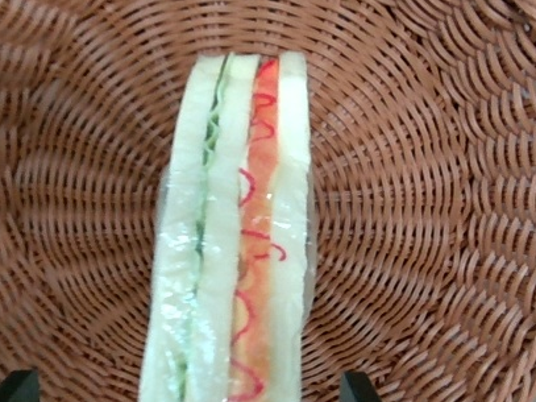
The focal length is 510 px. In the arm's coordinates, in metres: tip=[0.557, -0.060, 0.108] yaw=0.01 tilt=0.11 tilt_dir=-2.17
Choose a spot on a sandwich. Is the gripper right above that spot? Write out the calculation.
Sandwich: pixel (229, 274)
Going straight down, the gripper lands at: (193, 378)
Error right in the image ≈ 0.011 m
Error up in the image ≈ 0.033 m
Image right, in the arm's axes = (cos(yaw), sin(yaw)) = (cos(0.01), sin(0.01)) = (1.000, 0.010)
Image up, in the arm's axes = (-sin(yaw), cos(yaw)) = (-0.010, 1.000)
Move = error right × image right + error up × image up = 0.011 × (1.000, 0.010) + 0.033 × (-0.010, 1.000) = (0.011, 0.033) m
New position = tip + move = (0.557, -0.060) + (0.011, 0.033) = (0.568, -0.027) m
Distance to move = √(0.011² + 0.033²) = 0.035 m
Lined up (within 0.02 m)? 0.035 ≥ 0.02, so no
